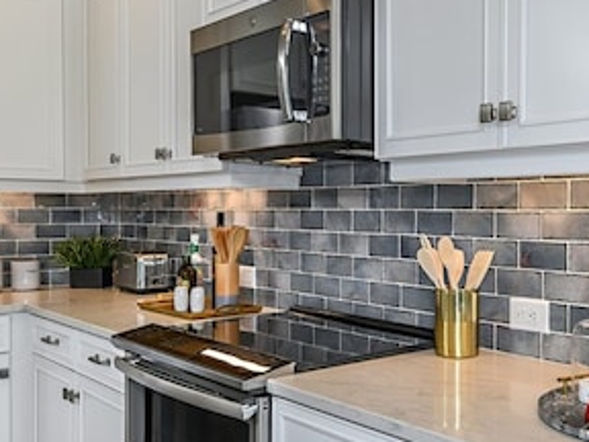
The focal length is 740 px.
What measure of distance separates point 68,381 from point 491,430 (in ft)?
6.49

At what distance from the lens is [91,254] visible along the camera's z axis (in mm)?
3811

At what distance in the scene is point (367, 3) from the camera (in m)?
1.90

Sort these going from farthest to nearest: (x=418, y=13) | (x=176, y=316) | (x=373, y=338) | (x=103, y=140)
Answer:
(x=103, y=140), (x=176, y=316), (x=373, y=338), (x=418, y=13)

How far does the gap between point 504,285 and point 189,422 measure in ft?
3.03

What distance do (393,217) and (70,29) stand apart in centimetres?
213

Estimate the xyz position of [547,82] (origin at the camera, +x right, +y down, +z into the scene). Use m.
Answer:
(0.52, -0.28, 1.47)

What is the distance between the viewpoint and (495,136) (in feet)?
5.21

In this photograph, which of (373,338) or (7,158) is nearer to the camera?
(373,338)

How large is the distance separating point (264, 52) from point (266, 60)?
3cm

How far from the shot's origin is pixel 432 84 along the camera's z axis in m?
1.75

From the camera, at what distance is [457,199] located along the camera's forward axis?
2104mm

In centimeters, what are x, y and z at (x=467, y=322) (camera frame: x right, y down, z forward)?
(46, 27, 191)

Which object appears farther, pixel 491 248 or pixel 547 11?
pixel 491 248

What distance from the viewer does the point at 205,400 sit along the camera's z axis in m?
1.90

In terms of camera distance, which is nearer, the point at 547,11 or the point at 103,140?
the point at 547,11

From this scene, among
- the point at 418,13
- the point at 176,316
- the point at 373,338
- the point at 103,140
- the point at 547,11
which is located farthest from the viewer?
the point at 103,140

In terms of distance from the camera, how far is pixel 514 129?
155 centimetres

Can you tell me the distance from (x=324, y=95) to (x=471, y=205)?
522 millimetres

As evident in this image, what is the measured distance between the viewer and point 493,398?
5.01 feet

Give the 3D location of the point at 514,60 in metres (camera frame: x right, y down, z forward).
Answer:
(0.47, -0.34, 1.54)

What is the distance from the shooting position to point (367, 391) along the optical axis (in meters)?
1.61

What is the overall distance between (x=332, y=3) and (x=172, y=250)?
6.43 feet
